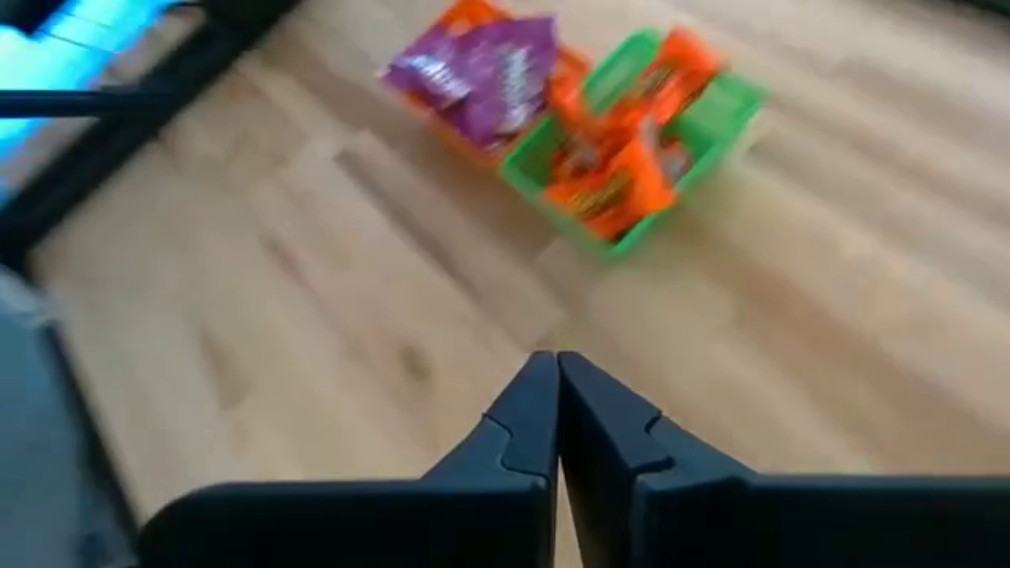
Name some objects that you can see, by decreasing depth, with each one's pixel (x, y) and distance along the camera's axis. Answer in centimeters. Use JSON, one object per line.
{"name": "purple candy packet", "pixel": [428, 68], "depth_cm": 41.8}
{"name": "purple candy packet", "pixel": [508, 65], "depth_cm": 39.8}
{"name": "orange candy packet", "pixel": [684, 67], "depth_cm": 35.4}
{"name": "green plastic basket", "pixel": [709, 128], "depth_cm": 35.1}
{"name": "orange candy packet", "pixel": [632, 185], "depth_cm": 33.5}

